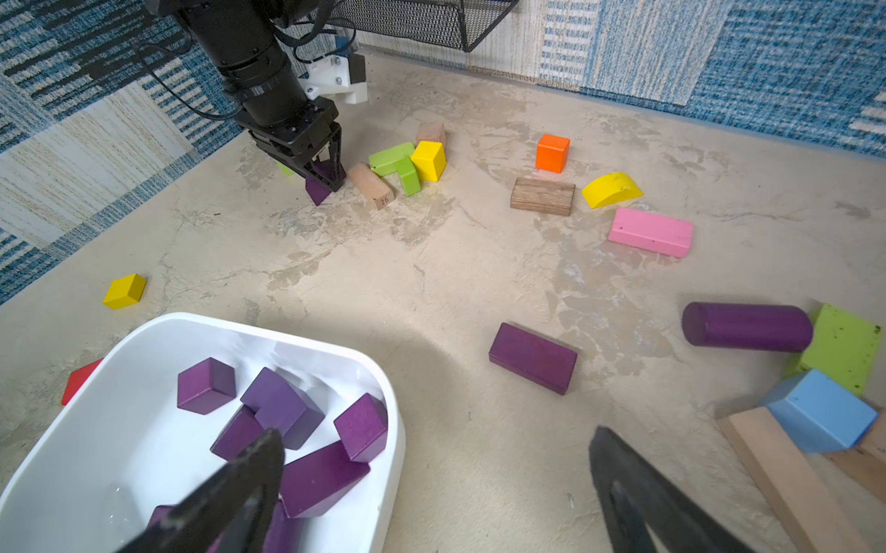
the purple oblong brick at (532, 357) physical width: 0.033 metres.
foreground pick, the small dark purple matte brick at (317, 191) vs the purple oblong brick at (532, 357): The purple oblong brick.
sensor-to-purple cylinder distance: 0.208 metres.
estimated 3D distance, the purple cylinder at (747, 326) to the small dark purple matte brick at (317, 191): 0.415 metres.
